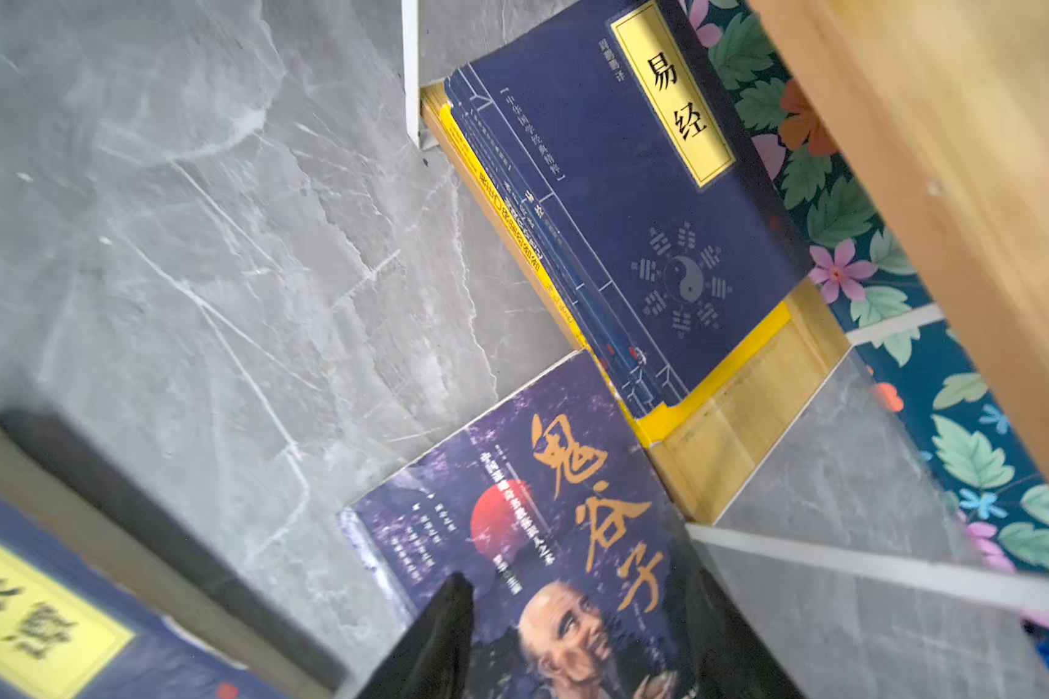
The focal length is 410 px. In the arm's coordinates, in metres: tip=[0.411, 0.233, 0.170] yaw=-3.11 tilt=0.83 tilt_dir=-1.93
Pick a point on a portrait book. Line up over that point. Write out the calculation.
Portrait book: at (566, 504)
Spot straight below the gripper: (471, 531)
Error right in the image: about 0.049 m
Error up in the image: about 0.011 m
Image right, in the arm's axes = (cos(yaw), sin(yaw)) = (cos(-3.11), sin(-3.11)) = (-1.000, -0.032)
Image up, in the arm's axes = (-sin(yaw), cos(yaw)) = (0.032, -1.000)
Move = error right * image right + error up * image up = 0.049 * (-1.000, -0.032) + 0.011 * (0.032, -1.000) = (-0.049, -0.013) m
New position = tip + move = (0.411, 0.233) + (-0.049, -0.013) = (0.362, 0.220) m
Distance to move = sqrt((-0.049)^2 + (-0.013)^2) = 0.051 m
Already lined up (within 0.02 m)? 0.051 >= 0.02, so no
